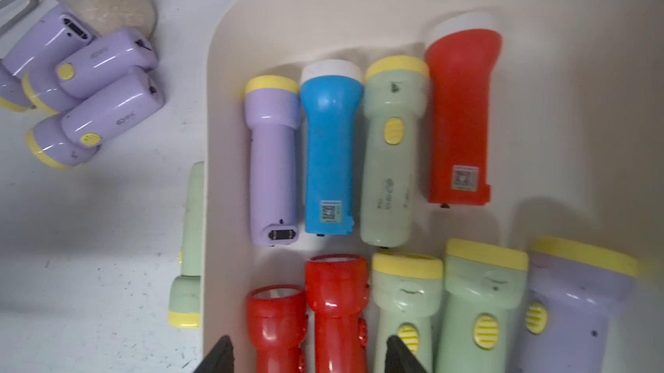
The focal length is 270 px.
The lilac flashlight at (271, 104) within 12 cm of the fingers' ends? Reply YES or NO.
NO
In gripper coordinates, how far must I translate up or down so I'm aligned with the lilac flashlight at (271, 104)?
up by 5.9 cm
